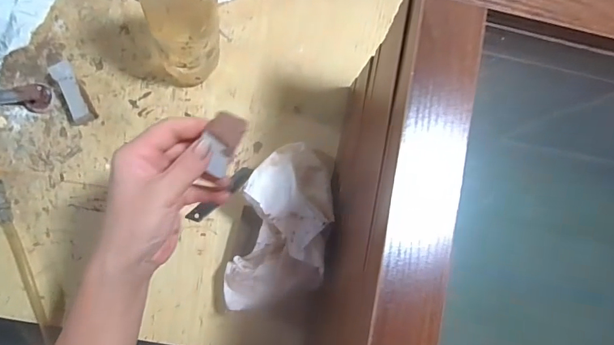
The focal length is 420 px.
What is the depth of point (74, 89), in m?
0.480
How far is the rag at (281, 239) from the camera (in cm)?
47.7
